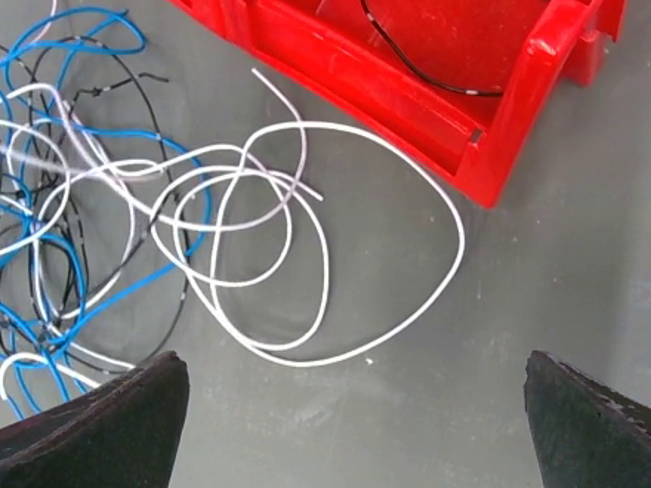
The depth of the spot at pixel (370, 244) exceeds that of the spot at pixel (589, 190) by 3.7 centimeters.
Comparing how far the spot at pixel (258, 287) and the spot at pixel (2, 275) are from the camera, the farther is the spot at pixel (2, 275).
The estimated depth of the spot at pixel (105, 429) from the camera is 10.1 centimeters.
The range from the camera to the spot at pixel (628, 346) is 19.5 centimeters.
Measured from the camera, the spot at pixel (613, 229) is 19.7 centimeters away.
